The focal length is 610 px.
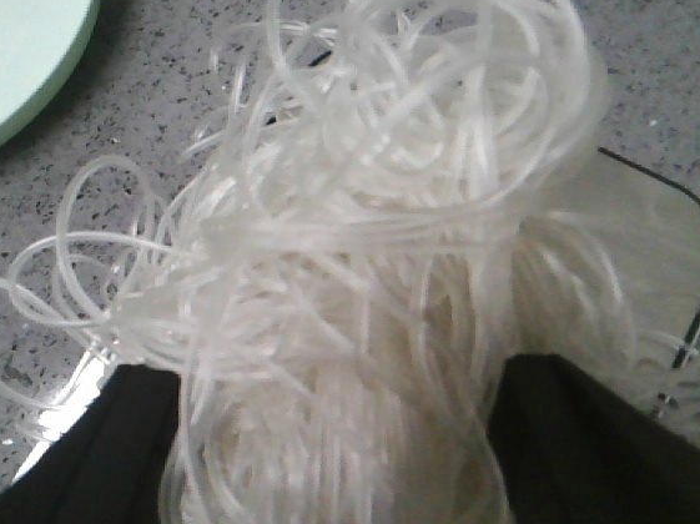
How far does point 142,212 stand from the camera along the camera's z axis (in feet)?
0.737

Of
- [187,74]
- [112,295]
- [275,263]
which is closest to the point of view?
[275,263]

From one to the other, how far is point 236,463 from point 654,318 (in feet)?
0.426

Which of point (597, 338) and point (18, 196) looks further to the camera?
point (18, 196)

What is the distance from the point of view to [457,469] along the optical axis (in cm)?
10.5

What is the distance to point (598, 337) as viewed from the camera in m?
0.151

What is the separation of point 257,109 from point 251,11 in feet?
0.355

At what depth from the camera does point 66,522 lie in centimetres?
7.0

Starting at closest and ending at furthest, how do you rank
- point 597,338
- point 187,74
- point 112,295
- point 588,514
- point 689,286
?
point 588,514 < point 597,338 < point 689,286 < point 112,295 < point 187,74

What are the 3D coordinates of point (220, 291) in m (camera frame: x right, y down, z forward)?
(-0.025, 0.006, 0.116)

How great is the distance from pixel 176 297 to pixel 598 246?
107 mm

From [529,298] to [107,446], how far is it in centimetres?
8.6

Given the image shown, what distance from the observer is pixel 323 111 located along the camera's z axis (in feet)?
0.410

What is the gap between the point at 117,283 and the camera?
8.51 inches

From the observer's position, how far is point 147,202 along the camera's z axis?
8.89 inches

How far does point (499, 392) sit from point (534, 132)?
0.053m

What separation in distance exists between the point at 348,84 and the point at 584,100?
0.048 metres

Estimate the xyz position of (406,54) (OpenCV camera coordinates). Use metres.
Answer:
(0.012, -0.044, 0.130)

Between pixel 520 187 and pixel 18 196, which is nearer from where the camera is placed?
pixel 520 187

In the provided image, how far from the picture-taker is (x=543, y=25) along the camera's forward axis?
0.429 ft

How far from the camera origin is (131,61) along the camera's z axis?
9.61 inches

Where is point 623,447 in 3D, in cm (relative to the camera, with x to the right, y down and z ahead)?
(3.4, 2.3, 8.0)

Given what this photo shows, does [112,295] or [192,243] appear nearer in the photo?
[192,243]
